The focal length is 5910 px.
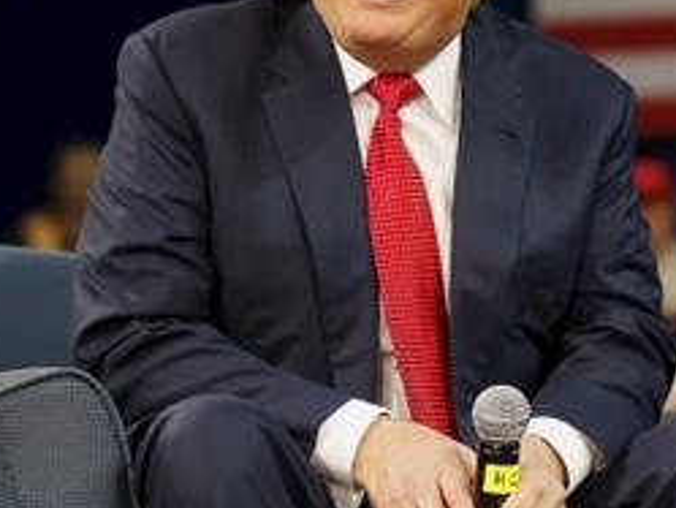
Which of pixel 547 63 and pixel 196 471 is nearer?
pixel 196 471

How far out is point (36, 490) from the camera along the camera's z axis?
531 cm

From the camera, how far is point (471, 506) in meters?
5.26

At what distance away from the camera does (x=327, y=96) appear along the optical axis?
5982mm

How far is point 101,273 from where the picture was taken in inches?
227

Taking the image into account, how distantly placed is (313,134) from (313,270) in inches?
7.0

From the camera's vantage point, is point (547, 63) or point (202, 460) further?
point (547, 63)

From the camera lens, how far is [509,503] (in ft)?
17.3

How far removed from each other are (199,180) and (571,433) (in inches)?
20.5

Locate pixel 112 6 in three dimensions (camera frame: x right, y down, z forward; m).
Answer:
(-0.61, -0.67, 16.11)

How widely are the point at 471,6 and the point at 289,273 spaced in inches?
19.8

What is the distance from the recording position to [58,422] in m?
5.30

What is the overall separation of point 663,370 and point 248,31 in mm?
551

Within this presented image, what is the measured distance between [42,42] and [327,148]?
10423 millimetres

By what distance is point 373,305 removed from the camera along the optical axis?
5819mm

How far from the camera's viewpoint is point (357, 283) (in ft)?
19.0

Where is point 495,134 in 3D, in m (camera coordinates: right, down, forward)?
(0.16, -0.12, 6.02)

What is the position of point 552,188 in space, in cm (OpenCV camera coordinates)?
(22, -7, 602)

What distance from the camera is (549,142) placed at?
6078 millimetres

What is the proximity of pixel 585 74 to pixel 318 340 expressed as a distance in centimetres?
60
